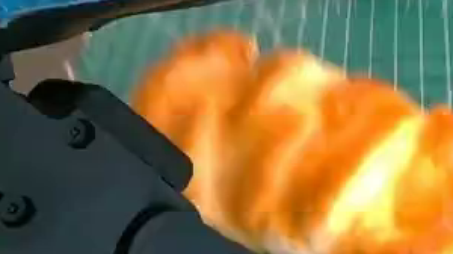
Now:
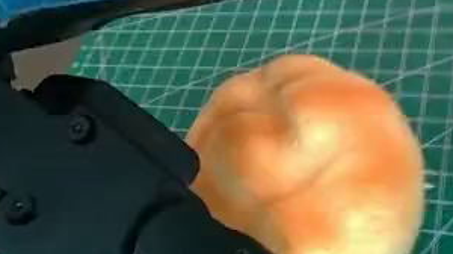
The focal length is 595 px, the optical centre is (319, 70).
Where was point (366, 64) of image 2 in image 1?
out of view
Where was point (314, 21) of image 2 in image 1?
out of view
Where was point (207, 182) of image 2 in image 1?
out of view
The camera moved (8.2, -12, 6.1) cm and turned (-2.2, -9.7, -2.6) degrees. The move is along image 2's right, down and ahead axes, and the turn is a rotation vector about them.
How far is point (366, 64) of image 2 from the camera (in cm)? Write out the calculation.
Same point in image 1: out of view, so can't triangulate
Estimated depth: about 22.6 cm
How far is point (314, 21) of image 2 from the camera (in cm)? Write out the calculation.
Same point in image 1: out of view, so can't triangulate
Estimated depth: about 24.6 cm
